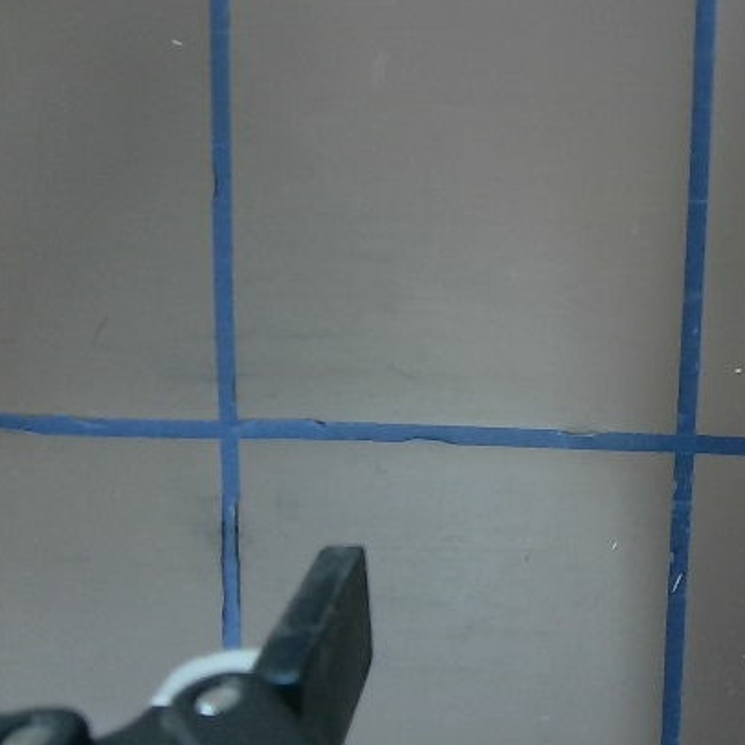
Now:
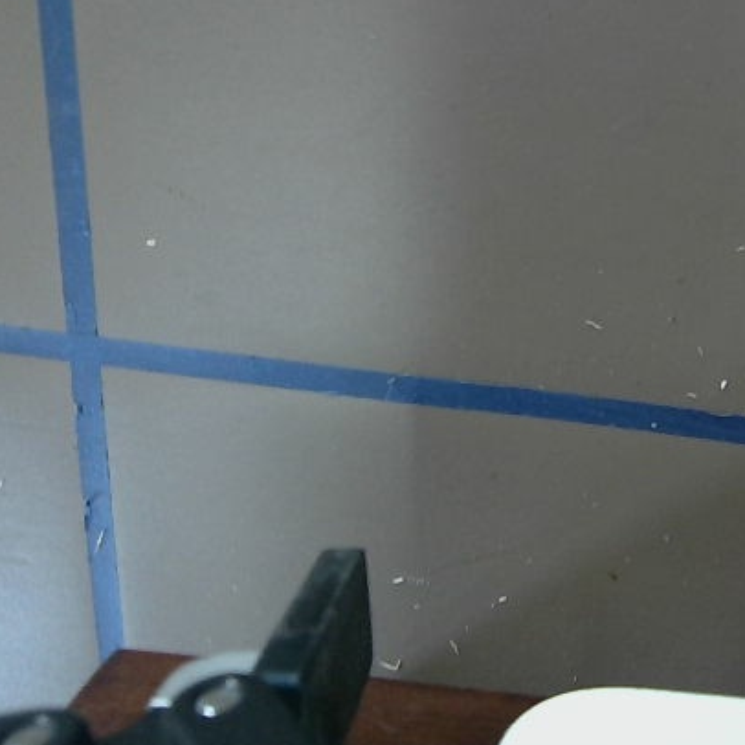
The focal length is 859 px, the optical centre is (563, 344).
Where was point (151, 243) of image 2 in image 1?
[738, 371]
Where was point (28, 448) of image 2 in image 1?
[639, 515]
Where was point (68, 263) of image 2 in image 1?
[683, 388]
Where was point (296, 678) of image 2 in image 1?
on the gripper
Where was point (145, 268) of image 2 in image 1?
[732, 387]
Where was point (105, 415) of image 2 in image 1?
[694, 487]
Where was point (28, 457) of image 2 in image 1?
[638, 522]
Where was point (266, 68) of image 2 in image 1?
out of view
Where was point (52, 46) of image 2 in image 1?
[690, 262]
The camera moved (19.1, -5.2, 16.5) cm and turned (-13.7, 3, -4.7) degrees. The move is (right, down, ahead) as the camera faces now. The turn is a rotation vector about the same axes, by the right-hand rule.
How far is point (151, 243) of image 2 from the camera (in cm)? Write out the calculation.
In image 1: (738, 371)
Lens distortion: small
Without the rotation = (738, 371) rotated by (13.7, -3, 4.7) degrees = (700, 177)
Parallax in x = 700 − 151 = 549 px
Pixels from centre = 700 − 563 = 137 px
Depth = (focal length × move right − pixels from centre × move ahead) / parallax = (859 × 19.1 − 137 × 16.5) / 549 = (16406.9 − 2260.5) / 549 = 14146.4 / 549 = 25.8 cm
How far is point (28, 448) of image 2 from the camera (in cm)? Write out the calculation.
In image 1: (639, 515)
Lens distortion: small
Without the rotation = (639, 515) rotated by (13.7, -3, 4.7) degrees = (587, 311)
Parallax in x = 587 − 28 = 559 px
Pixels from centre = 587 − 563 = 24 px
Depth = (focal length × move right − pixels from centre × move ahead) / parallax = (859 × 19.1 − 24 × 16.5) / 559 = (16406.9 − 396) / 559 = 16010.9 / 559 = 28.6 cm
